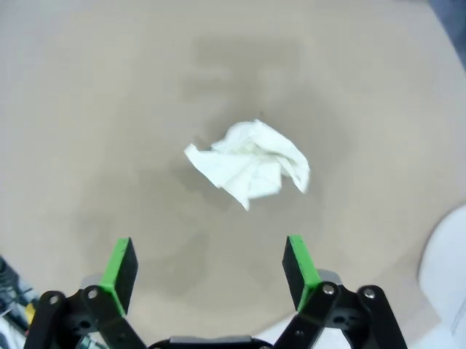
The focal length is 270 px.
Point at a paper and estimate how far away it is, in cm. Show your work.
Position in the image: (246, 163)
Edges: (226, 190), (279, 133)
Apparent size = sqrt((279 - 226)^2 + (190 - 133)^2) = 78 px
Actual size ≈ 5.7 cm
Distance from the camera = focal length * actual size / apparent size = 270 * 5.7 / 78 = 19.7 cm
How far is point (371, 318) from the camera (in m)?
0.077
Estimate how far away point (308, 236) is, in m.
0.241
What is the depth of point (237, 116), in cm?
20.5
